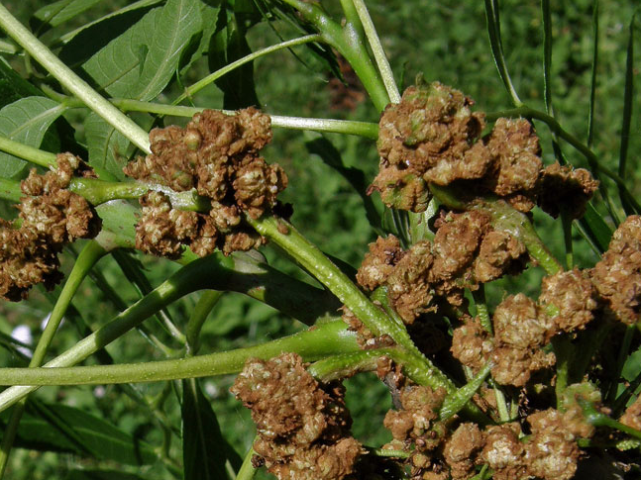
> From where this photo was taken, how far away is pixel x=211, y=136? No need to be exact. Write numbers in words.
twenty-three centimetres
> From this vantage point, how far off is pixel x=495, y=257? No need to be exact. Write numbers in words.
twenty-three centimetres
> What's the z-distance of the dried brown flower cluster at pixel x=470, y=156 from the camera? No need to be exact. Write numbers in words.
twenty-three centimetres
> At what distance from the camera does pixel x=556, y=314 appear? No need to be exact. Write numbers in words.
twenty-two centimetres
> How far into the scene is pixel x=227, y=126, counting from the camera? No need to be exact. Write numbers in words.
twenty-three centimetres
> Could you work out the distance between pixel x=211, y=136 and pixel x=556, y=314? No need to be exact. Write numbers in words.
six centimetres
